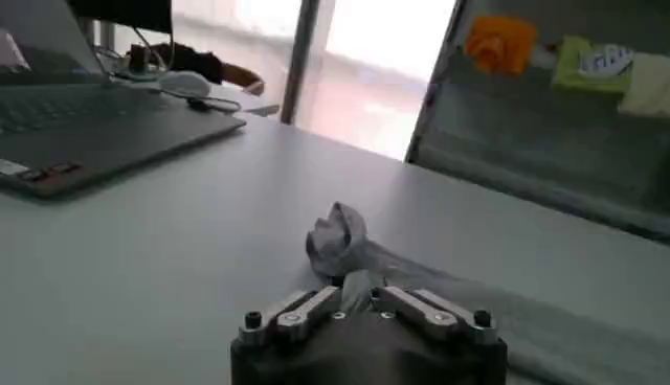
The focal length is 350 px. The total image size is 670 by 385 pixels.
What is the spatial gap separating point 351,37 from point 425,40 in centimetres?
35.4

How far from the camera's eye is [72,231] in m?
0.230

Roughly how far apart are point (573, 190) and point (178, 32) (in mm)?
2057

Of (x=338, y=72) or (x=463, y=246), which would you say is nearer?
(x=463, y=246)

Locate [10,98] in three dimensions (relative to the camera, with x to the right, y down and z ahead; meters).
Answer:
(-0.371, -0.112, 0.392)

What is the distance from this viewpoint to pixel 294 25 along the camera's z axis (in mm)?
1751

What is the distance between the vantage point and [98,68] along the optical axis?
56.7cm

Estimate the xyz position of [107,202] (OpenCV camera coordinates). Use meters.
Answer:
(-0.182, 0.005, 0.273)

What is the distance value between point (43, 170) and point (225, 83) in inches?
65.07

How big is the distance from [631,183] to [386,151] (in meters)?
1.011

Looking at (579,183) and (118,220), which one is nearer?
(118,220)

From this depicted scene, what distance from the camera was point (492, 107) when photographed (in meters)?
1.390

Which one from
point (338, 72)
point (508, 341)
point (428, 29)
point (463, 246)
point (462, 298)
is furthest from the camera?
point (338, 72)

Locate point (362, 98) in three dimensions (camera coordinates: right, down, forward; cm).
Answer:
(13.3, -48.9, 172.6)

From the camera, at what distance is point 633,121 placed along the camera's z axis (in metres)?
1.286

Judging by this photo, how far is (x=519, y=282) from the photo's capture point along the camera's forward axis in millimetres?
318

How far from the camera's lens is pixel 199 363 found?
0.166 metres

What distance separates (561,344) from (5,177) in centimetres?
41.0

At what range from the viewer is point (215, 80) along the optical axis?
1.693 m

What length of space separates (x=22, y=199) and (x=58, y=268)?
0.303 ft

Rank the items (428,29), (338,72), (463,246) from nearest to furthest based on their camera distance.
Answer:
(463,246) → (428,29) → (338,72)

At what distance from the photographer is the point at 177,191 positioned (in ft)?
1.040

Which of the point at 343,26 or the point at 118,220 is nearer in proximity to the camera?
the point at 118,220
